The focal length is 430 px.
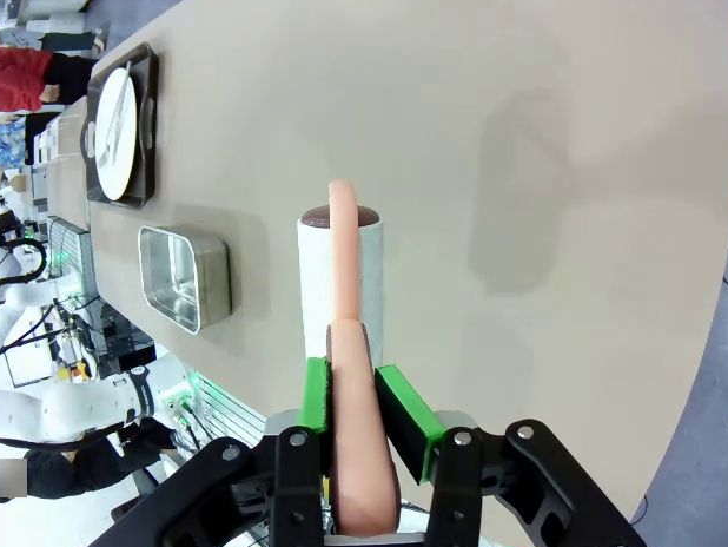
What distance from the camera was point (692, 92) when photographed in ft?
0.650

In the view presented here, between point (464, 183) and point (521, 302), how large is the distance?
0.329ft

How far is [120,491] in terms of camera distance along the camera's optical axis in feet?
9.080

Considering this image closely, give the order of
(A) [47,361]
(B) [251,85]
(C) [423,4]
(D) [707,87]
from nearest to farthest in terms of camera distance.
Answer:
(D) [707,87]
(C) [423,4]
(B) [251,85]
(A) [47,361]

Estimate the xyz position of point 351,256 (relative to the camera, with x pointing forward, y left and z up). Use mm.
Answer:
(175, 5, 7)

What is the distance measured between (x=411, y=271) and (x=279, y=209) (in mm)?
174

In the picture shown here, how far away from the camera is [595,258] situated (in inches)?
10.39

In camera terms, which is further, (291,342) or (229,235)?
(229,235)

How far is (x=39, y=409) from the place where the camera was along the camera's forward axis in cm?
71.5

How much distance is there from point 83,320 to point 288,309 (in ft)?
5.971

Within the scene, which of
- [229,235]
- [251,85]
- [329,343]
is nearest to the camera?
[329,343]

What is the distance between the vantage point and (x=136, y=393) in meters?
0.883

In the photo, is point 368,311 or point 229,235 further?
point 229,235

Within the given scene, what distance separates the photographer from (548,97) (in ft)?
0.862

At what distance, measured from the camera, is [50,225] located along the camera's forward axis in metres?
2.157

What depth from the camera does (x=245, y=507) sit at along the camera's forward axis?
0.317 feet

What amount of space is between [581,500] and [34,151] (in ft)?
9.794

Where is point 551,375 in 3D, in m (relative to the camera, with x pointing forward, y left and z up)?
(0.297, -0.143, -0.077)

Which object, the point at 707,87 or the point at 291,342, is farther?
the point at 291,342

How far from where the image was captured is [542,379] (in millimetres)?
302

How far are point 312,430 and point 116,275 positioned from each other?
921mm

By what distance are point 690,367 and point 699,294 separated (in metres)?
0.052

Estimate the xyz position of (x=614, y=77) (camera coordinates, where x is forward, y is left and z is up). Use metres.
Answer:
(0.230, -0.167, 0.132)
